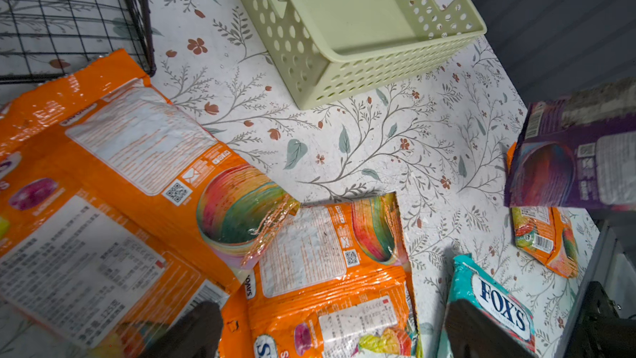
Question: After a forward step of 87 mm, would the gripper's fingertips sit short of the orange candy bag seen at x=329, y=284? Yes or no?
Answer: no

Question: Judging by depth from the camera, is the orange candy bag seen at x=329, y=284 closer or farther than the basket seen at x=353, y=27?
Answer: closer

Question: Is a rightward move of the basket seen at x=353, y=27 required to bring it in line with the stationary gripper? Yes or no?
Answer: no

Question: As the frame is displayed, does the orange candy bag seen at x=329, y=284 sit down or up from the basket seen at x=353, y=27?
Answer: down

